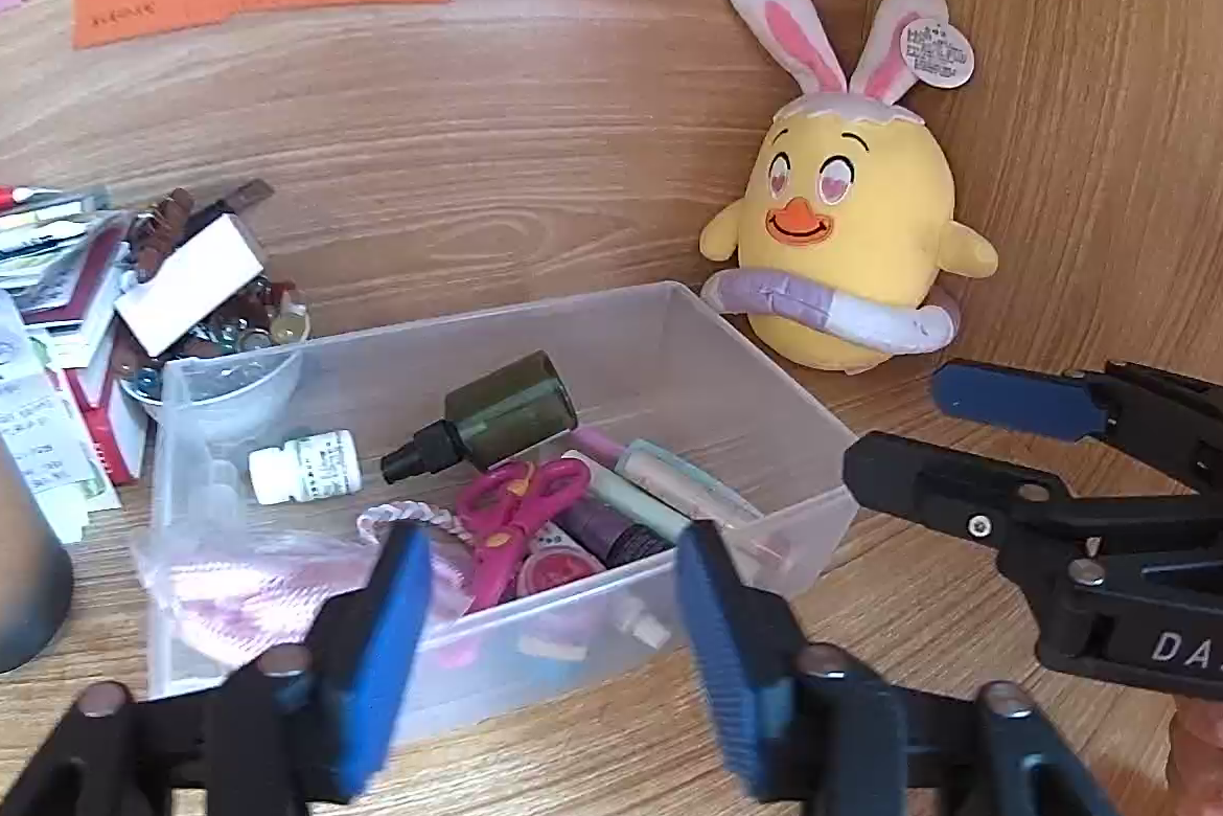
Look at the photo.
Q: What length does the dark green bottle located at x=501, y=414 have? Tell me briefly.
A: 0.094 m or so.
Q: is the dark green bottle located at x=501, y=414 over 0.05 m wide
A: No
